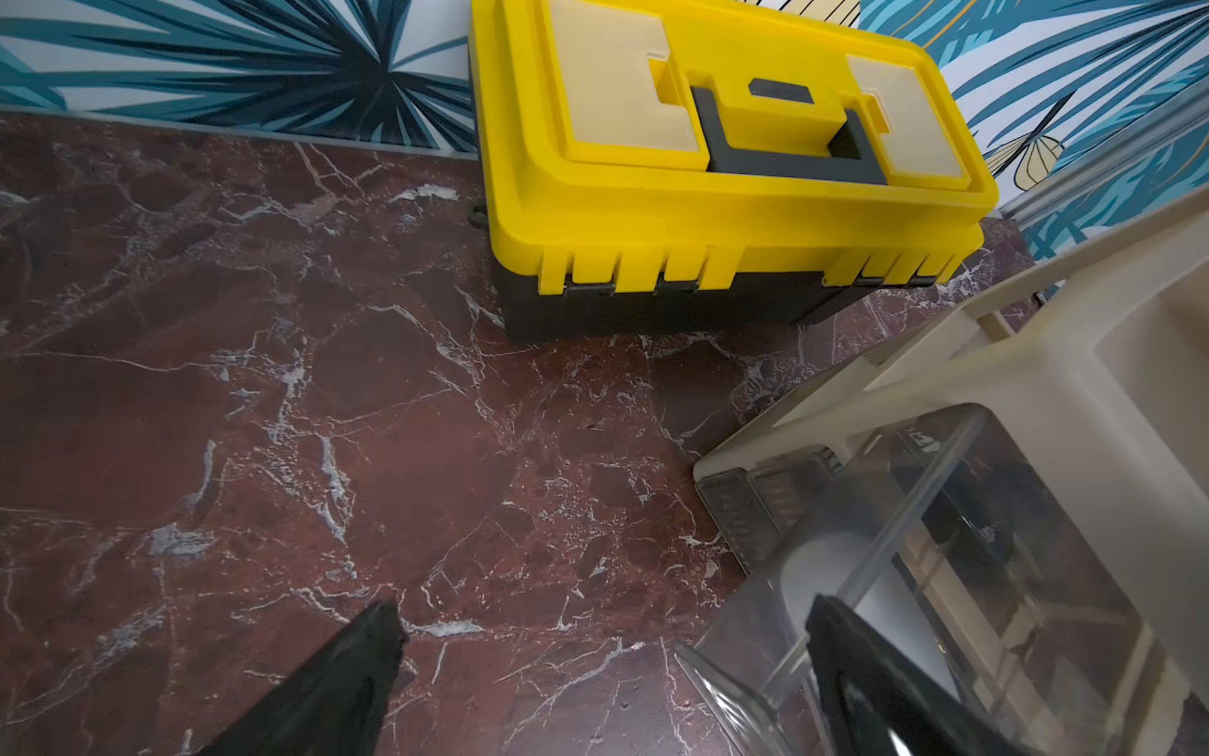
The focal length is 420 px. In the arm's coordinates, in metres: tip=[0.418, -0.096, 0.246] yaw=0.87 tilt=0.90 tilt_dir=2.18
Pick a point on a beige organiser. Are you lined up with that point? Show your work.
Beige organiser: pixel (1093, 387)
Going straight down, the gripper lands at: (502, 581)
Offset right in the picture ≈ 0.147 m
Offset up in the picture ≈ 0.056 m
Picture right, in the arm's axes = (cos(yaw), sin(yaw)) = (cos(0.87), sin(0.87)) = (0.645, 0.764)
Picture up, in the arm's axes = (-sin(yaw), cos(yaw)) = (-0.764, 0.645)
Move = offset right * picture right + offset up * picture up = 0.147 * (0.645, 0.764) + 0.056 * (-0.764, 0.645) = (0.052, 0.148) m
Goal = tip + move = (0.418, -0.096) + (0.052, 0.148) = (0.470, 0.052) m
Distance to move = sqrt(0.052^2 + 0.148^2) = 0.157 m
Lined up (within 0.02 m)? 0.157 >= 0.02, so no
